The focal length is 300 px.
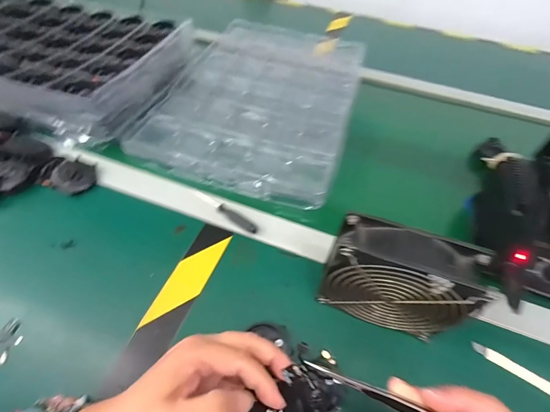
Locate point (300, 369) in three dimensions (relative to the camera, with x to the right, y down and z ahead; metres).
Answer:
(0.016, 0.104, 0.190)

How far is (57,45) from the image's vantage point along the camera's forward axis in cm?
55.4

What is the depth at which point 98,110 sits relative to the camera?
42.0 centimetres

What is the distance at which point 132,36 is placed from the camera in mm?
549

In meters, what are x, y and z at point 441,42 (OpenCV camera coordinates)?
(0.451, -0.441, 0.806)

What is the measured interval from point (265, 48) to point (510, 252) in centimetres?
56.0

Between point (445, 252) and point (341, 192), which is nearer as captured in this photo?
point (445, 252)

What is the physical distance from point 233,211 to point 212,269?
78 mm

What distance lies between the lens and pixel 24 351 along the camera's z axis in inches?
46.63

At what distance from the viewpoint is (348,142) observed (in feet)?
2.21

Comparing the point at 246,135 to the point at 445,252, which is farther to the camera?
the point at 246,135

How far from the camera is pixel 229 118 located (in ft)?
1.65

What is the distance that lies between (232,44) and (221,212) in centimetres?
42.3

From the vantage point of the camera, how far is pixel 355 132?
2.189 feet

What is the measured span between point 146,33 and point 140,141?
0.24 meters

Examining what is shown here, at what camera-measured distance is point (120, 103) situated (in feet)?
1.48

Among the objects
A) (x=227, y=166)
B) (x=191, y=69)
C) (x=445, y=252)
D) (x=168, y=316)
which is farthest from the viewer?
(x=191, y=69)

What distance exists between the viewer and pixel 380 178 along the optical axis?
0.66m

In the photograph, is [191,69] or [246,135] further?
[191,69]

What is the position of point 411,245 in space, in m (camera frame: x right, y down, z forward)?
(0.109, 0.031, 0.238)

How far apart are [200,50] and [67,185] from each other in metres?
0.38

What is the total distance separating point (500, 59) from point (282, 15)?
61.1cm

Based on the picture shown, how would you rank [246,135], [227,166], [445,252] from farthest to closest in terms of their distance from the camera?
[246,135] → [227,166] → [445,252]
